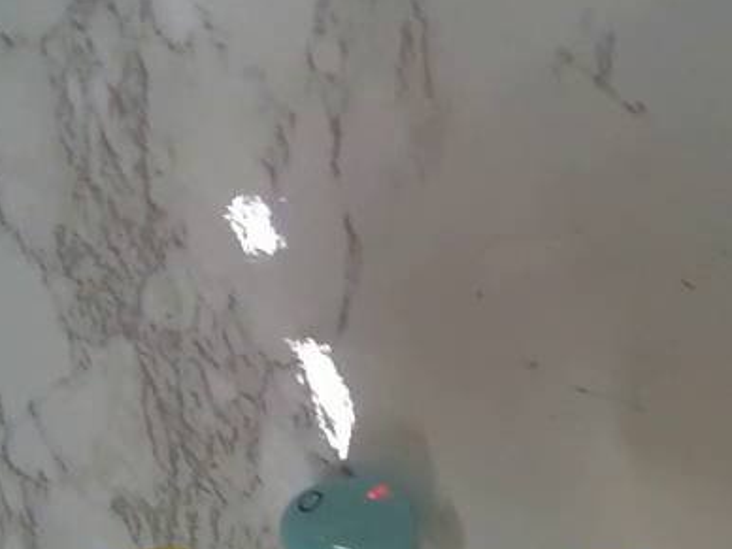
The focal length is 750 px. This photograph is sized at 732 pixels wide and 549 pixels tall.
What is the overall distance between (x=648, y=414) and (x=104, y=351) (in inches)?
3.82

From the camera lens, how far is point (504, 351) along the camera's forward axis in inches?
4.55

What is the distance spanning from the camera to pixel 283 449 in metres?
0.13

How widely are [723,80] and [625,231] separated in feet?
0.08

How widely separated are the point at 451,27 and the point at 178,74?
4.9 cm

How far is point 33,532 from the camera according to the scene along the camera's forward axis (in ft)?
0.50

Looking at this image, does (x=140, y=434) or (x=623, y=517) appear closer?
(x=623, y=517)

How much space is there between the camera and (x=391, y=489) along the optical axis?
12.0 cm

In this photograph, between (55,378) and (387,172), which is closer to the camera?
(387,172)

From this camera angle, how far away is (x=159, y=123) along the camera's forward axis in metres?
0.13

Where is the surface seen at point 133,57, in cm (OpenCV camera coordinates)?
(-4.1, -3.8, 13.4)

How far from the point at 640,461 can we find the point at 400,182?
56 millimetres

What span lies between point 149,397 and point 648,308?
0.09 m

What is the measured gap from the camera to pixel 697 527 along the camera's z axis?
0.354 ft

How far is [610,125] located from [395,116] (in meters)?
0.03

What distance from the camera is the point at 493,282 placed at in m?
0.12

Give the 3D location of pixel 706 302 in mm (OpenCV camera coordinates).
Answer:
(49, 4, 105)

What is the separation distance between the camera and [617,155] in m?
0.11

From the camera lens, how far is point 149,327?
5.41 inches

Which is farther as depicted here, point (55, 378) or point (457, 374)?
point (55, 378)

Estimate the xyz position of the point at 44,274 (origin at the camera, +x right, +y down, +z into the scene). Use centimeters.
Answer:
(-6.2, 0.0, 14.4)
